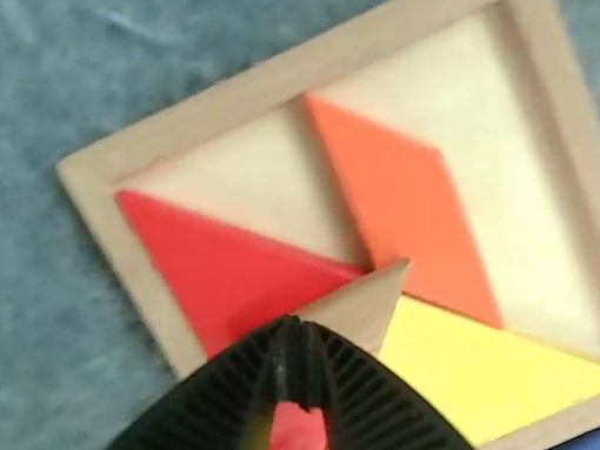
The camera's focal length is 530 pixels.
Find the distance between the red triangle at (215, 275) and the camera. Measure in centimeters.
12.6 centimetres.
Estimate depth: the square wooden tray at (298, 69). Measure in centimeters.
11.8 centimetres.
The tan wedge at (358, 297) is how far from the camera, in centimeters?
12.3 centimetres.
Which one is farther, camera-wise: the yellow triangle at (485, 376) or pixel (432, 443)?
The yellow triangle at (485, 376).
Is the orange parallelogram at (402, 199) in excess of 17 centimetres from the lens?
No.
